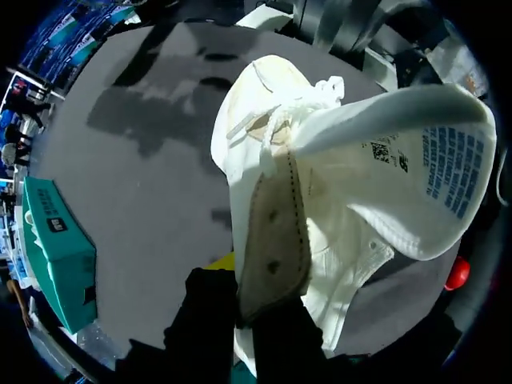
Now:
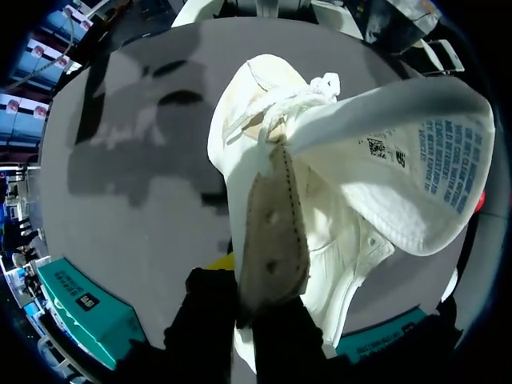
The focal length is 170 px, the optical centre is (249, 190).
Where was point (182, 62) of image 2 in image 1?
[234, 56]
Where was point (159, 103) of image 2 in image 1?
[201, 81]
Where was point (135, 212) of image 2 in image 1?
[140, 161]
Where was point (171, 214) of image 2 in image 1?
[172, 174]
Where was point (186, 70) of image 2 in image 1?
[235, 65]
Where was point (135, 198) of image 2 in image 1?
[145, 148]
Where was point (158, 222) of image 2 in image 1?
[157, 176]
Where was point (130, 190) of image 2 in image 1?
[145, 140]
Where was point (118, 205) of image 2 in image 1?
[127, 149]
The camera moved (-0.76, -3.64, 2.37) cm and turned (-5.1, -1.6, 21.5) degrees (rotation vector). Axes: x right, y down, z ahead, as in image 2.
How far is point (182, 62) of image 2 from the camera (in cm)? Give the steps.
In image 1: (234, 56)
Lens distortion: too large to triangulate
Depth by eye ≈ 20.4 cm
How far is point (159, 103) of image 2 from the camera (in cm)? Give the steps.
In image 1: (201, 81)
Lens distortion: too large to triangulate
Depth by eye ≈ 21.1 cm
